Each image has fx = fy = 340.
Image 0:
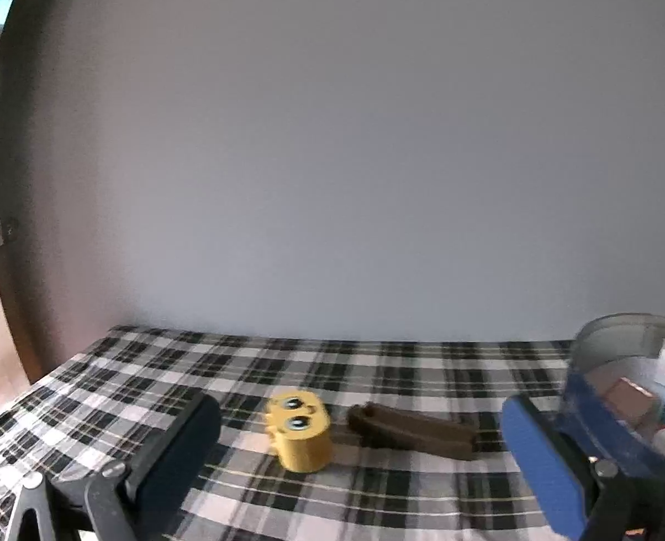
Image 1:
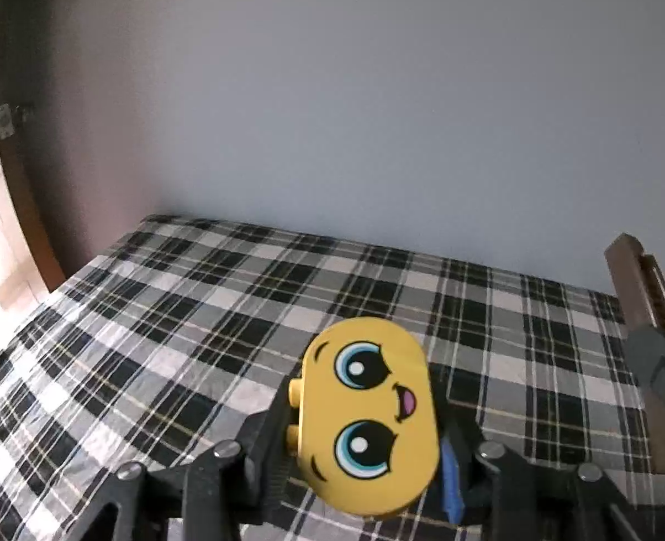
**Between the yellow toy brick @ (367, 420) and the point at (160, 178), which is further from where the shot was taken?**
point at (160, 178)

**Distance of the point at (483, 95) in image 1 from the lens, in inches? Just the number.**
8.2

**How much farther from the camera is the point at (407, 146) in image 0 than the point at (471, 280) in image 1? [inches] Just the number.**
3.0

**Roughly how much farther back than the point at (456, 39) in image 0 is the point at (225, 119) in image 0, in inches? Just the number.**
3.3

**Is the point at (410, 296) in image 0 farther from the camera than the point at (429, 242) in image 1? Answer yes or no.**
yes

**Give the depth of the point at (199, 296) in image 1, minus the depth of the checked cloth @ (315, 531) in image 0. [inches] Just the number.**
4.0

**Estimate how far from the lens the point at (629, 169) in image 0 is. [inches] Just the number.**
10.7

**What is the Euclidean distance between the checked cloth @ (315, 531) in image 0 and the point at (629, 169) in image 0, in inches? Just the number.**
18.5

